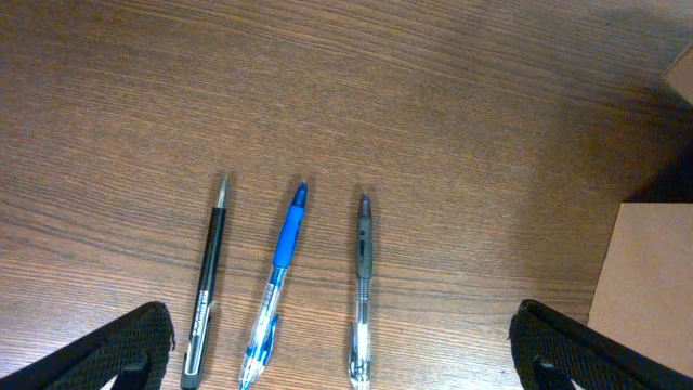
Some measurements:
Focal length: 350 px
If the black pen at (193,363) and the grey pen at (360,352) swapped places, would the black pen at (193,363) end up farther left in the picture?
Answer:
No.
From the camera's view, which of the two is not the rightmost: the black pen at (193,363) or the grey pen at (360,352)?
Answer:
The black pen.
